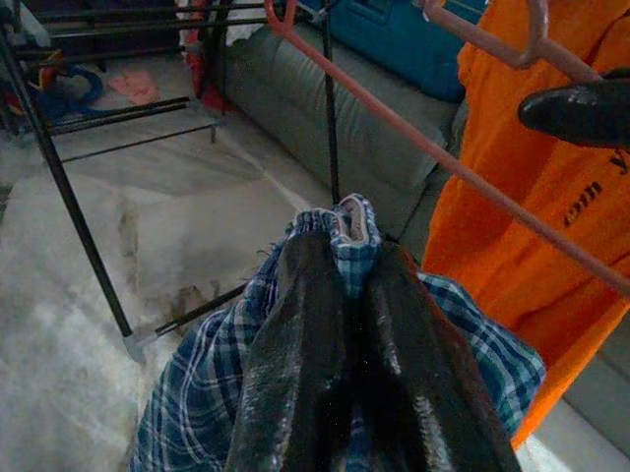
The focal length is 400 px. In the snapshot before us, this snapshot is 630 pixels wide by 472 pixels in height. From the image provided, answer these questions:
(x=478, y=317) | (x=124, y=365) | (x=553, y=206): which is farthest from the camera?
(x=124, y=365)

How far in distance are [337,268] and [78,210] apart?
657 mm

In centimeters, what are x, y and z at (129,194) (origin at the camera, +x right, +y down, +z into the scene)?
(-49.5, -10.8, 104.2)

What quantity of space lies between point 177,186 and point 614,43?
39.50 inches

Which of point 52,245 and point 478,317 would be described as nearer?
point 478,317

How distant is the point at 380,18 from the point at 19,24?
63.4 centimetres

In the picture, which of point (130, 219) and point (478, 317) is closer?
point (478, 317)

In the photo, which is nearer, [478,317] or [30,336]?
[478,317]

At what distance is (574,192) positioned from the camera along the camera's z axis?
0.337 metres

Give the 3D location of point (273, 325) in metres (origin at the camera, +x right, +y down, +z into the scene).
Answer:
(-0.008, 0.015, 0.066)

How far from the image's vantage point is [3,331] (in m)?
0.750

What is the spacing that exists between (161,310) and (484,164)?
2.300ft

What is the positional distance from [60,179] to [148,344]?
1.182 ft

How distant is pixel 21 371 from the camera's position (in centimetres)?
71.0

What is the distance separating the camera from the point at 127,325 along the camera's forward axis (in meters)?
0.720

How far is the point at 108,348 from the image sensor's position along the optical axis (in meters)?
0.766

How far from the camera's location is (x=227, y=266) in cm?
94.8

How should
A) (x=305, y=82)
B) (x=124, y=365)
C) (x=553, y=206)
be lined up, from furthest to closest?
(x=305, y=82) > (x=124, y=365) > (x=553, y=206)

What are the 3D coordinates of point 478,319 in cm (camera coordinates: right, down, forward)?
(4.5, 2.4, 11.3)

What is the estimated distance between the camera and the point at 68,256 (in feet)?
2.900

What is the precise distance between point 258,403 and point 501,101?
429 millimetres

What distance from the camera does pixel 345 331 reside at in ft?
0.210

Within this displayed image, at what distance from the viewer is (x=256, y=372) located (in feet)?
0.199
